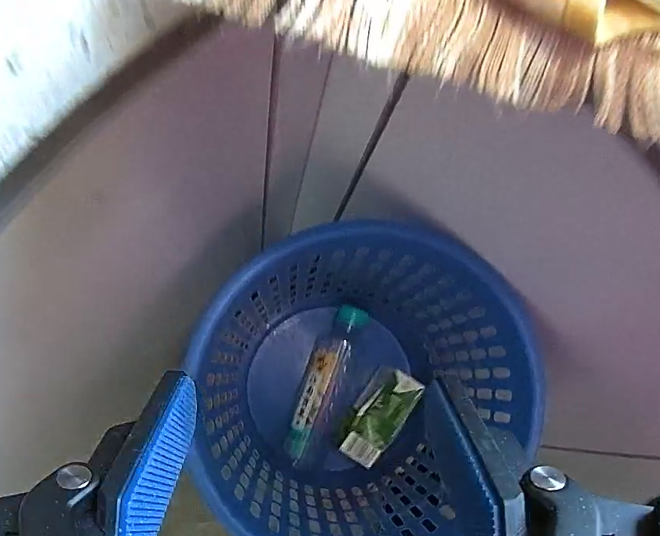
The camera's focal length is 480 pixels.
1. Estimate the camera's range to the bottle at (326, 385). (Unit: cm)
46.6 cm
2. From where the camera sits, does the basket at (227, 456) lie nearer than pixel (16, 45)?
no
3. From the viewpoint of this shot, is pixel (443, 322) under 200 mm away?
no
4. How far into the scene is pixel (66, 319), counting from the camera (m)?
0.211 m
